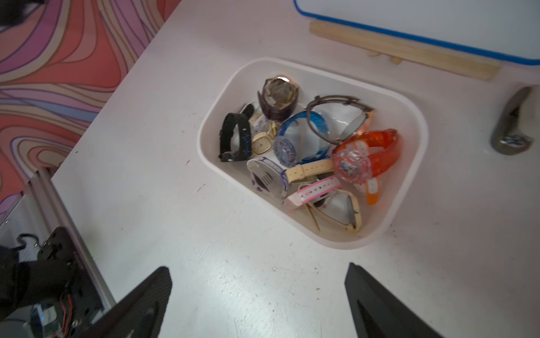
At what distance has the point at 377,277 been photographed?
0.211m

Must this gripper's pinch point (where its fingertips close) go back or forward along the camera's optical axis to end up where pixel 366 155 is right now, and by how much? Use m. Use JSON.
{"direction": "forward", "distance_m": 0.098}

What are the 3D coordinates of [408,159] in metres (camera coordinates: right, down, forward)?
(0.144, -0.009, 0.186)

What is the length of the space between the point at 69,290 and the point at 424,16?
2.053ft

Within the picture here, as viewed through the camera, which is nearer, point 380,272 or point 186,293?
point 380,272

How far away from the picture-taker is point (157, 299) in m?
0.081

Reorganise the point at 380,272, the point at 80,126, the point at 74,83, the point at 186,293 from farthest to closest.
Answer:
the point at 80,126 → the point at 74,83 → the point at 186,293 → the point at 380,272

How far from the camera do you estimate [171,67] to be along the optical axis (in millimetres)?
431

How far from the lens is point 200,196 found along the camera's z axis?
0.309 meters

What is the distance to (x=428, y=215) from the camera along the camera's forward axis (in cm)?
21.3

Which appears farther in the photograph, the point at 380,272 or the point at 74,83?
the point at 74,83

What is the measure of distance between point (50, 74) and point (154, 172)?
346 millimetres

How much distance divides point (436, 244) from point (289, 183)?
0.168 metres

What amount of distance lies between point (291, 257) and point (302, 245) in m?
0.019

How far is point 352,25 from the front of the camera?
0.260 m

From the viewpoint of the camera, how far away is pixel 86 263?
0.339m

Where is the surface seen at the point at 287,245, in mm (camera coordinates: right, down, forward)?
(33, 94, 248)

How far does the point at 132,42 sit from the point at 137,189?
39.2 cm

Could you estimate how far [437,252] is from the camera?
20.2cm

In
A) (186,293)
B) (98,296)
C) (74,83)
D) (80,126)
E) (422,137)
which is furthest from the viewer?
(80,126)

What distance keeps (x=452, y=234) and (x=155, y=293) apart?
0.914 feet

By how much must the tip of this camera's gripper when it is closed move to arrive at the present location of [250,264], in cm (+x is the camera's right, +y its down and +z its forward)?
(-1.6, 7.0, 16.0)

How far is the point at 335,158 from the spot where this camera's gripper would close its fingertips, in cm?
16.0

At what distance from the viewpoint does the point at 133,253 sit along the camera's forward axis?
12.42 inches

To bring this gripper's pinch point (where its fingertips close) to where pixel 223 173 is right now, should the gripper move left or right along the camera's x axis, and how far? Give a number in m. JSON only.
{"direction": "left", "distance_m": 0.049}

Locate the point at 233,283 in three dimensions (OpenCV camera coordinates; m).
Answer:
(-0.039, 0.144, 0.254)

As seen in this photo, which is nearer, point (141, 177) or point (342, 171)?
point (342, 171)
